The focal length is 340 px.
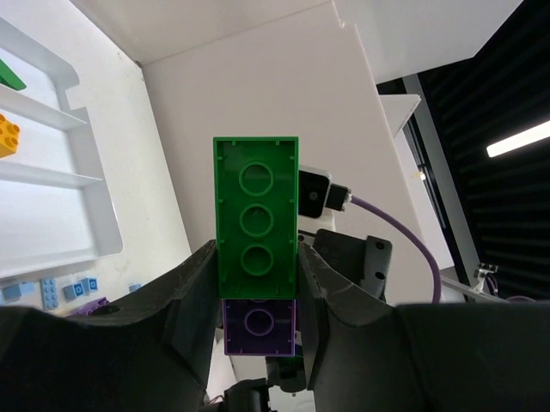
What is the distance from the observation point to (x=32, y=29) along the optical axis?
1.453 ft

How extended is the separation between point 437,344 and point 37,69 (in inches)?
21.38

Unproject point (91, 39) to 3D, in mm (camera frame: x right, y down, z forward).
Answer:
(-335, -311, 602)

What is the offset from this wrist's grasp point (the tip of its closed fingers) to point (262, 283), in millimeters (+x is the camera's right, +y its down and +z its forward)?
(0, 14, -12)

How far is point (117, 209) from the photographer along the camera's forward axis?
52.1 centimetres

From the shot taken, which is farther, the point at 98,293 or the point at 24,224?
the point at 98,293

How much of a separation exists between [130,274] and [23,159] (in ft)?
0.71

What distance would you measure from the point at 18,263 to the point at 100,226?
130mm

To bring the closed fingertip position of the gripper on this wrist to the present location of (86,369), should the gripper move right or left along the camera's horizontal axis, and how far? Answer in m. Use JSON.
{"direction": "left", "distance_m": 0.020}

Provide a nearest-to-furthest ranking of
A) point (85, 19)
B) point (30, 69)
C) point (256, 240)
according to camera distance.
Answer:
1. point (256, 240)
2. point (30, 69)
3. point (85, 19)

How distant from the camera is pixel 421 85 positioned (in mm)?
3792

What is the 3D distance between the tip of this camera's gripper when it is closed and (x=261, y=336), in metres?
0.04

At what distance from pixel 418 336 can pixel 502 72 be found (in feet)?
11.34

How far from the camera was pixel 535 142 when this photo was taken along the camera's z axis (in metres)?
2.55

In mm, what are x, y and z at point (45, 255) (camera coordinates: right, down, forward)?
(-243, 47, 348)

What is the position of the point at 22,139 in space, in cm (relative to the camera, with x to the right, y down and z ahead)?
(-27.9, -7.8, 36.6)

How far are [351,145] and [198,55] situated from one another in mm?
450

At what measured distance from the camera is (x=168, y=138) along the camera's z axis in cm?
84.3

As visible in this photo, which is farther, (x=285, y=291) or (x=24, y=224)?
(x=24, y=224)

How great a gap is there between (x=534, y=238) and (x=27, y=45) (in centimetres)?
365.4

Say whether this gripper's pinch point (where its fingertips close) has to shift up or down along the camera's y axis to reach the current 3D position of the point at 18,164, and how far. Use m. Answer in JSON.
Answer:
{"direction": "up", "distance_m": 0.060}

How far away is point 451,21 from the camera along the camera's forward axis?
42.05 inches

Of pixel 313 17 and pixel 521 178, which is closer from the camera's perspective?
pixel 313 17

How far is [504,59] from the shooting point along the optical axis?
269.9 cm

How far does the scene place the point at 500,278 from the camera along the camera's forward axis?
352.1 centimetres

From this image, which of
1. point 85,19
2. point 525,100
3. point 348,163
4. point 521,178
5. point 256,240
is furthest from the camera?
point 521,178

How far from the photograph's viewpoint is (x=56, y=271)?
360mm
